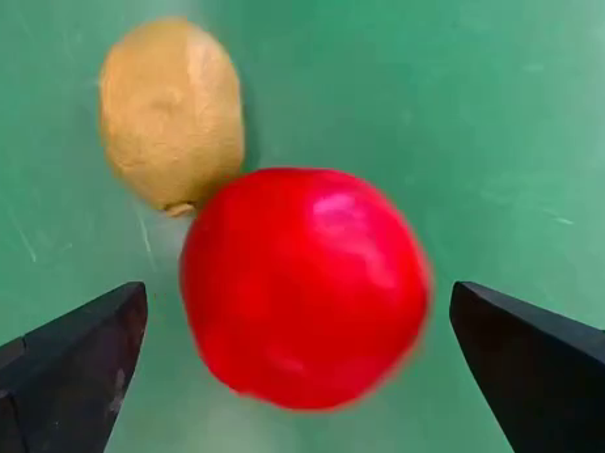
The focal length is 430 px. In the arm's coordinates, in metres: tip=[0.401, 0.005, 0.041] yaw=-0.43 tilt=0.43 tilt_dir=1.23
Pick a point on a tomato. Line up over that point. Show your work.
Tomato: pixel (303, 288)
Spot straight below the gripper: (311, 308)
Error right in the picture ≈ -0.003 m
Error up in the picture ≈ 0.005 m
Picture right, in the arm's axes = (cos(yaw), sin(yaw)) = (cos(-0.43), sin(-0.43)) = (0.909, -0.417)
Picture up, in the arm's axes = (-sin(yaw), cos(yaw)) = (0.417, 0.909)
Move = error right * picture right + error up * picture up = -0.003 * (0.909, -0.417) + 0.005 * (0.417, 0.909) = (-0.001, 0.006) m
Goal = tip + move = (0.401, 0.005) + (-0.001, 0.006) = (0.400, 0.011) m
Length of the move = sqrt((-0.001)^2 + 0.006^2) = 0.006 m
Lined up to begin with (within 0.02 m)? 0.006 < 0.02, so yes
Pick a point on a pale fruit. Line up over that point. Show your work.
Pale fruit: pixel (173, 114)
Spot straight below the gripper: (311, 308)
Error right in the picture ≈ -0.038 m
Error up in the picture ≈ 0.053 m
Picture right, in the arm's axes = (cos(yaw), sin(yaw)) = (cos(-0.43), sin(-0.43)) = (0.909, -0.417)
Picture up, in the arm's axes = (-sin(yaw), cos(yaw)) = (0.417, 0.909)
Move = error right * picture right + error up * picture up = -0.038 * (0.909, -0.417) + 0.053 * (0.417, 0.909) = (-0.012, 0.064) m
Goal = tip + move = (0.401, 0.005) + (-0.012, 0.064) = (0.389, 0.069) m
Length of the move = sqrt((-0.012)^2 + 0.064^2) = 0.065 m
Lined up to begin with (within 0.02 m)? 0.065 >= 0.02, so no
